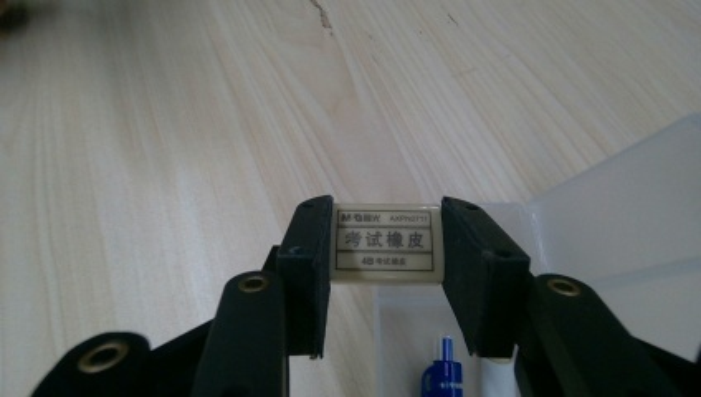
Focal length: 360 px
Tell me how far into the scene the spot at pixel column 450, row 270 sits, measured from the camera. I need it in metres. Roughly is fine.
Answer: About 0.08 m.
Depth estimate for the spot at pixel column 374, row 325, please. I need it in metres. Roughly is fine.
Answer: About 0.16 m.
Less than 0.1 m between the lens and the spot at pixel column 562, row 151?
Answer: No.
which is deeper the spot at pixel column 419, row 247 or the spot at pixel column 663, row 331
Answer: The spot at pixel column 663, row 331.
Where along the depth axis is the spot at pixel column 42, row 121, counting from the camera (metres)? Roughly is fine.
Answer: About 0.20 m.
